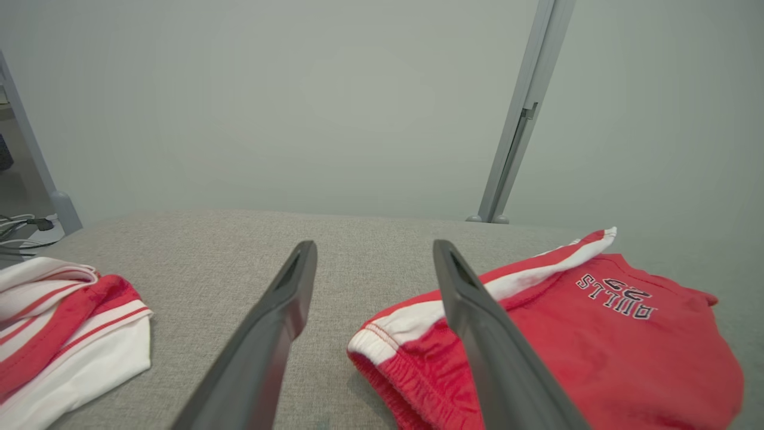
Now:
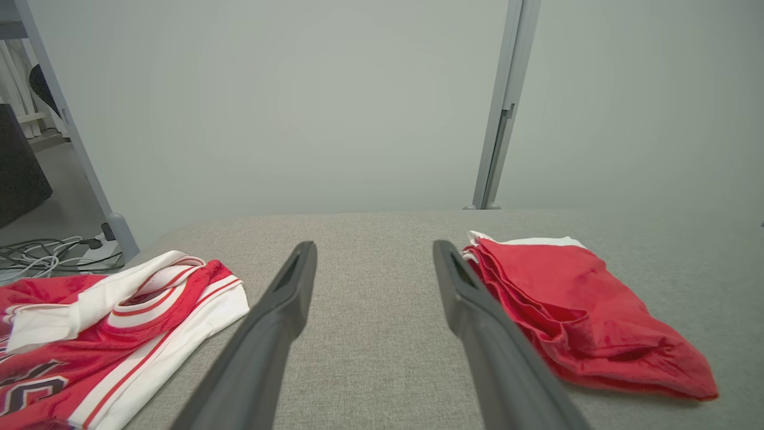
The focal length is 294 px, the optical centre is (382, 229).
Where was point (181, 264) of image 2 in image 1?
[58, 278]
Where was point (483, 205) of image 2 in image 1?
[490, 217]
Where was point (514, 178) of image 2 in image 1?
[526, 189]
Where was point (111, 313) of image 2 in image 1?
out of view
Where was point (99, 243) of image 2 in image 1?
[50, 225]
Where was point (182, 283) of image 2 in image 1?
[49, 311]
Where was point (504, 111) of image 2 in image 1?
[524, 110]
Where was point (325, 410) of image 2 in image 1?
out of view
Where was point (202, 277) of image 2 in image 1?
[80, 304]
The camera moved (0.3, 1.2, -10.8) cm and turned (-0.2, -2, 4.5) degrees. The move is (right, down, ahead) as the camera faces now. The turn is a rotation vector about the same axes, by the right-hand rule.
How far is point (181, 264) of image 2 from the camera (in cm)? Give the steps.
Same point in image 1: (58, 278)
Lens distortion: too large to triangulate
Depth by eye ~ 29.9 cm
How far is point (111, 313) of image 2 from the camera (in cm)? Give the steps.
Same point in image 1: out of view, so can't triangulate
Depth by eye ~ 22.1 cm
